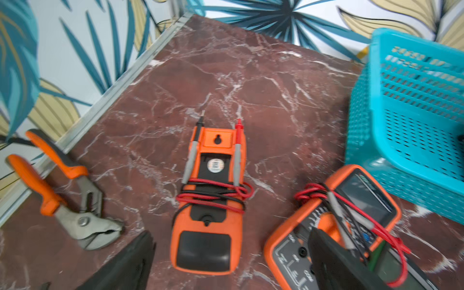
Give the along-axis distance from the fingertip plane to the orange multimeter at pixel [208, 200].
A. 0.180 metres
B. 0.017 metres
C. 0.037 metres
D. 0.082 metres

D

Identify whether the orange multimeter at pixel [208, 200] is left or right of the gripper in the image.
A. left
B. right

A

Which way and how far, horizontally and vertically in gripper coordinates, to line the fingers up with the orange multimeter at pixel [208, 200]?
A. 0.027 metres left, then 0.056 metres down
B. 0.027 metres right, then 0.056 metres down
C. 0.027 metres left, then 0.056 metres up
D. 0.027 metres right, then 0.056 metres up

A

